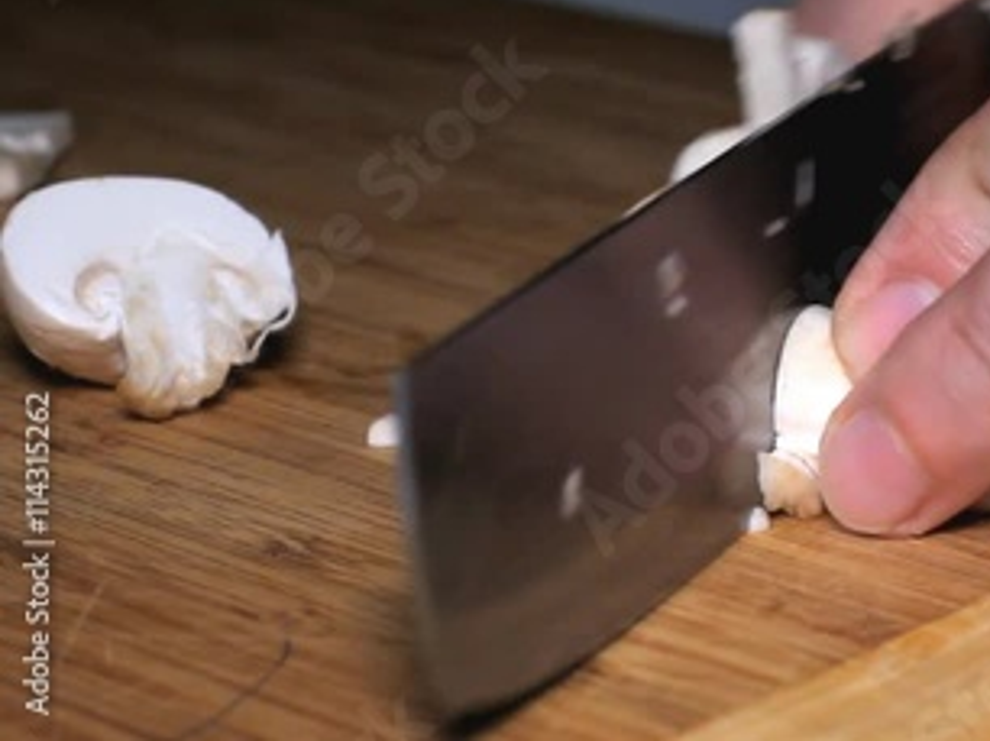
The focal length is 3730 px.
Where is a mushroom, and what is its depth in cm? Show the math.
Location: (800, 415)
Edge pixels: (787, 512), (820, 305)
Size in pixels = sqrt((820 - 787)^2 + (512 - 305)^2) = 210 px
True size ≈ 2.6 cm
Distance from the camera = focal length * true size / size in pixels = 3730 * 2.6 / 210 = 46.2 cm
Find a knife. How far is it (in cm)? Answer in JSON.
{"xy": [668, 360], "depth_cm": 45.1}
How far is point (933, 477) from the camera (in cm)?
45.3
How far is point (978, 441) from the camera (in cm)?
45.0
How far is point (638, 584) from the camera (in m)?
0.44
